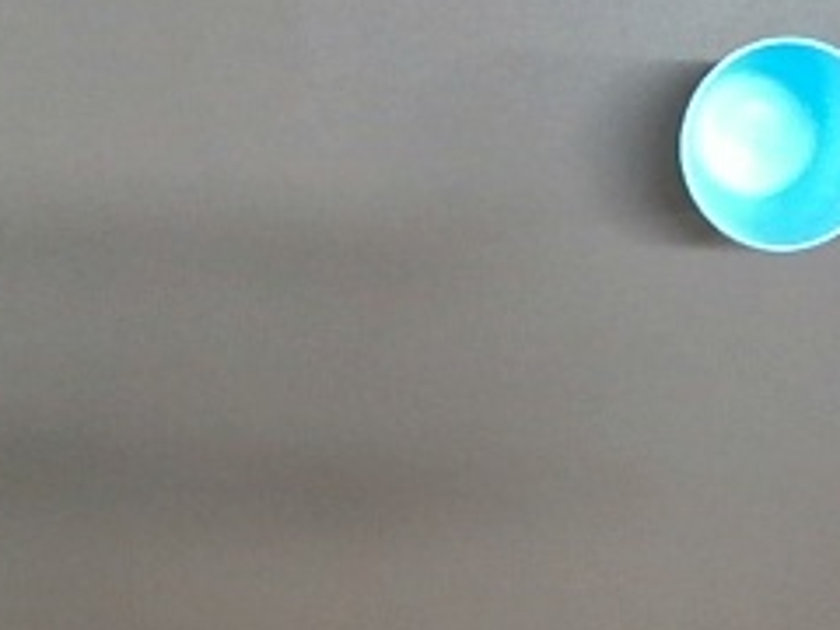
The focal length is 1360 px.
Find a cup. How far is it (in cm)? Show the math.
Pixel: (785, 131)
Edges: (784, 40), (784, 250)
Size in pixels = 250 - 40 = 210 px
Physical size ~ 8.2 cm
Depth = focal length * physical size / size in pixels = 1360 * 8.2 / 210 = 53.1 cm
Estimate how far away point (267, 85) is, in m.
0.56
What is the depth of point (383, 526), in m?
0.62
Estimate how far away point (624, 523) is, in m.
0.62
